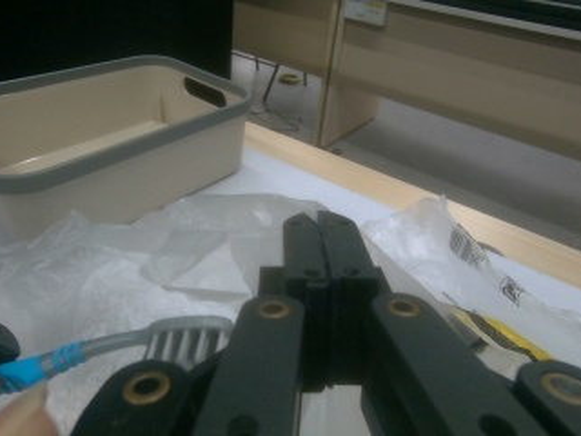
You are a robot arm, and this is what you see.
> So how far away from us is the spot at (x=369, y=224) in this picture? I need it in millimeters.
359 millimeters
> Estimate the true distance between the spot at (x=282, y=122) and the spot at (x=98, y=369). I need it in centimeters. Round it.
198 centimeters
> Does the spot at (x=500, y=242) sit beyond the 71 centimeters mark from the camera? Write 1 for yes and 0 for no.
0
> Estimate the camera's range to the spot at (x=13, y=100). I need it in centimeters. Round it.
40 centimeters
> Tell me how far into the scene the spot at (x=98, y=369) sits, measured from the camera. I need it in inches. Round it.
10 inches
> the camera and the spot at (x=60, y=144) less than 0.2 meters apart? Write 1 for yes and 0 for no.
0
